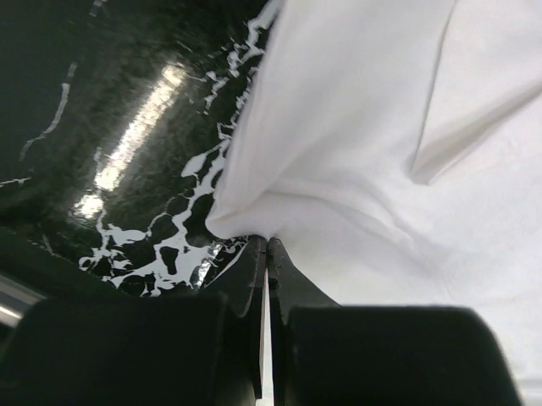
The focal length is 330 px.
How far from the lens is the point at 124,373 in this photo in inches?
1.14

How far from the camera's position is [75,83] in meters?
0.15

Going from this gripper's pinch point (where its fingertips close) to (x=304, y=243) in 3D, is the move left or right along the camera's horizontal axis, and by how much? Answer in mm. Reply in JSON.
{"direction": "right", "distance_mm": 20}

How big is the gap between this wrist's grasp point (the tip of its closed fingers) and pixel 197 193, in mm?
52

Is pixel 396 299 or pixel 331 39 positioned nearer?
pixel 331 39

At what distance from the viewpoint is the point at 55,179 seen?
164 mm

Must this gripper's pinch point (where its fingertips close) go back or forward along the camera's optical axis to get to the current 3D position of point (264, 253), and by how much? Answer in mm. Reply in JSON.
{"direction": "back", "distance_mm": 25}

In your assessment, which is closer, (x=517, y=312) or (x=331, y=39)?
(x=331, y=39)

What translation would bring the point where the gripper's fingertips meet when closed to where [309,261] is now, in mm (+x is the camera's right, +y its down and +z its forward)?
(24, 13, 44)

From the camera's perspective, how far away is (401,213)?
0.626 feet

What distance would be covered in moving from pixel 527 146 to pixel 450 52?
74 millimetres

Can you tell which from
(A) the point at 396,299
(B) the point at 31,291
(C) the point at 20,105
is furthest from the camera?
(A) the point at 396,299

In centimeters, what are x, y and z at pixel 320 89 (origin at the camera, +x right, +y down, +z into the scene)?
(2.4, -5.9, 16.6)

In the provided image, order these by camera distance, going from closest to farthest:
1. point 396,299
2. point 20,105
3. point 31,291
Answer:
1. point 20,105
2. point 31,291
3. point 396,299

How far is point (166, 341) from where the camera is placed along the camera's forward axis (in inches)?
1.21

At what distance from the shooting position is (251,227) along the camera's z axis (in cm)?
18.3

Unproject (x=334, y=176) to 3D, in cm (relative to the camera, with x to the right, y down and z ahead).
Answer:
(3.4, -1.6, 18.0)

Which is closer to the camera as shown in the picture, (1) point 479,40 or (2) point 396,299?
(1) point 479,40

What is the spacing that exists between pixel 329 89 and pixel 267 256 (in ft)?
0.31

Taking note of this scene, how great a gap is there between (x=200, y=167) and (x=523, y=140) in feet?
0.60

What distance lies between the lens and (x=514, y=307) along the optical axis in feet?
0.73

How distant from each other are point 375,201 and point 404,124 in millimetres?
44

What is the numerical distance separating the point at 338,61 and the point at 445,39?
0.186ft

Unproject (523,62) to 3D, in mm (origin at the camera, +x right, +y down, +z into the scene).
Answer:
(133, -76, 173)

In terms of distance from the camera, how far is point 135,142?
164 mm

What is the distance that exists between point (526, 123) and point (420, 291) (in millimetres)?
115

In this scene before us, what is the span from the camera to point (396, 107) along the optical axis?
17.2 centimetres
